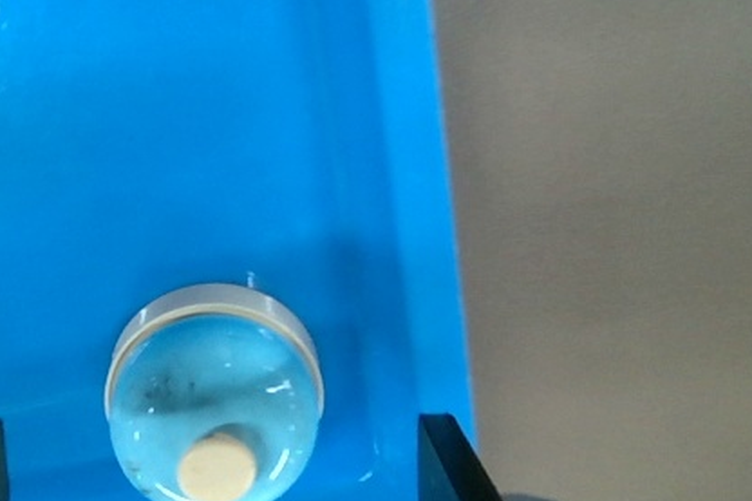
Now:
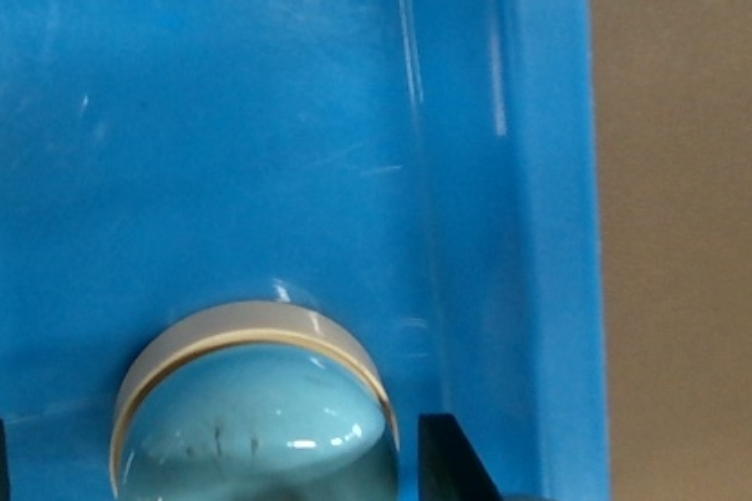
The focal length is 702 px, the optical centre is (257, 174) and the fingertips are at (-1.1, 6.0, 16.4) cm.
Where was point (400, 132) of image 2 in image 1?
[319, 135]
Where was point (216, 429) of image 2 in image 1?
[180, 377]
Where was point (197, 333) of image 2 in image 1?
[167, 307]
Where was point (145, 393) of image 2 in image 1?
[129, 351]
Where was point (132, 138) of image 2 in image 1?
[128, 140]
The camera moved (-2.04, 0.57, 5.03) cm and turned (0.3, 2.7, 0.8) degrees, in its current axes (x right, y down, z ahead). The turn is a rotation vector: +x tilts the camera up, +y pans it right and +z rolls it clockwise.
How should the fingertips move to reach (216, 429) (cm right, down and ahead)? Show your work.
Match in image 1: (180, 377)
Lens distortion: small
With the camera's turn undone = (180, 377) rotated by (-0.3, -2.7, -0.8) degrees = (149, 384)
Shift in x = 149 - 216 = -67 px
Pixels from centre = 149 - 257 = -108 px
Depth = (focal length * move right - pixels from centre * move ahead) / shift = (702 * (-2.04) - (-108) * 5.03) / (-67) = (-1432.08 - (-543.24)) / (-67) = -888.84 / (-67) = 13.3 cm
Right of the camera = (x - centre x) * depth / focal length = (216 - 257) * 13.3 / 702 = -0.8 cm
Down from the camera = (y - centre y) * depth / focal length = (429 - 174) * 13.3 / 702 = 4.8 cm
Offset = (right, down, depth) - fingertips = (-0.8, 4.8, 13.3) - (-1.1, 6.0, 16.4) = (0.3, -1.2, -3.1) cm
Between the fingers? maybe
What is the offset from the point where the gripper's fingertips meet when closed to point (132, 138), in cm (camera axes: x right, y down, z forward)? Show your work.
Match in image 1: (128, 140)
Lens distortion: small
With the camera's turn undone = (128, 140) rotated by (-0.3, -2.7, -0.8) degrees = (93, 145)
Shift in x = 93 - 132 = -39 px
Pixels from centre = 93 - 257 = -164 px
Depth = (focal length * move right - pixels from centre * move ahead) / shift = (702 * (-2.04) - (-164) * 5.03) / (-39) = (-1432.08 - (-824.92)) / (-39) = -607.16 / (-39) = 15.6 cm
Right of the camera = (x - centre x) * depth / focal length = (132 - 257) * 15.6 / 702 = -2.8 cm
Down from the camera = (y - centre y) * depth / focal length = (138 - 174) * 15.6 / 702 = -0.8 cm
Offset = (right, down, depth) - fingertips = (-2.8, -0.8, 15.6) - (-1.1, 6.0, 16.4) = (-1.7, -6.8, -0.8) cm
Between the fingers? no
